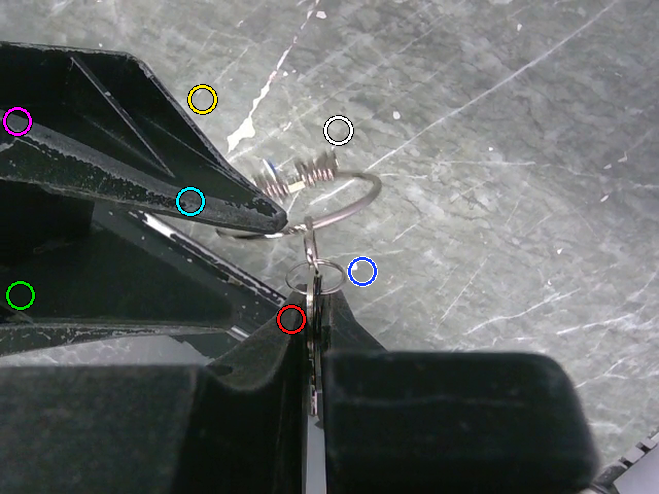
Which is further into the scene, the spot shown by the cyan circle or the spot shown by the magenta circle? spot shown by the cyan circle
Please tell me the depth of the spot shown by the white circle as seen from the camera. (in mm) 392
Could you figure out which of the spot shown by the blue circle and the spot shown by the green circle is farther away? spot shown by the blue circle
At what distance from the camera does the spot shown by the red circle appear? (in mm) 107
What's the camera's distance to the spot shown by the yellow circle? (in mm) 387
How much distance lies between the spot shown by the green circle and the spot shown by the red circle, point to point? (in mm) 93
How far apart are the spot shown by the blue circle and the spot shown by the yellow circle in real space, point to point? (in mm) 235
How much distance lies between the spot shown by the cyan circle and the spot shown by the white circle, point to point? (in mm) 295
